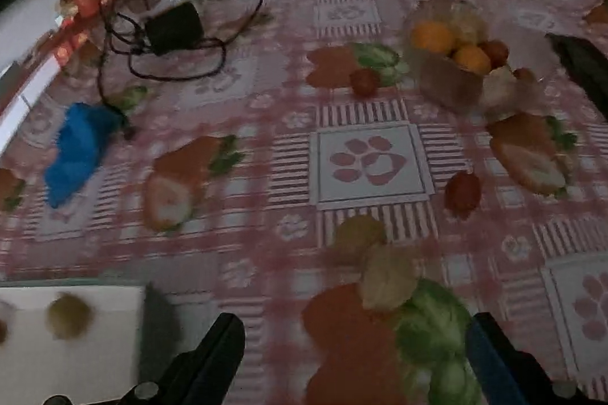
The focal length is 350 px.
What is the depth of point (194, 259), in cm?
19.1
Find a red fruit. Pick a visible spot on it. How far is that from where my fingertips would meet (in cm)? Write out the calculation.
Where the fingertips would meet: pixel (353, 318), depth ≈ 13.1 cm
Red fruit: pixel (462, 191), depth ≈ 18.7 cm
Forward = object depth − fingertip depth = 18.7 − 13.1 = 5.6 cm
Right of the fingertips ≈ 6.0 cm
Down from the fingertips ≈ -5.4 cm
Distance = √(forward² + right² + down²) = √(5.6² + 6.0² + (-5.4)²) = 9.8 cm
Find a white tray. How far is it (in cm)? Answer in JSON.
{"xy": [101, 369], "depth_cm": 15.1}
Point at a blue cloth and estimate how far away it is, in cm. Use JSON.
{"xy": [88, 126], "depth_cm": 23.4}
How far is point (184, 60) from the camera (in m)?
0.32
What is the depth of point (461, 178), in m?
0.19
